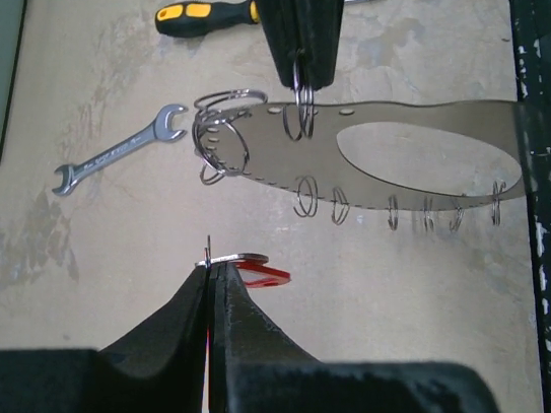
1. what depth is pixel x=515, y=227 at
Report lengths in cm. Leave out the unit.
26.2
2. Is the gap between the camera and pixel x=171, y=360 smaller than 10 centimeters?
Yes.
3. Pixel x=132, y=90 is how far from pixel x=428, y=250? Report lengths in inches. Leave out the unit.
12.1
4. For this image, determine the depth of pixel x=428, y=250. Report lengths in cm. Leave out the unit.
27.8
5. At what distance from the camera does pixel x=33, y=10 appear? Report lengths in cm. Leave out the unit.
52.1
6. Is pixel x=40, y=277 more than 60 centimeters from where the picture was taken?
No.
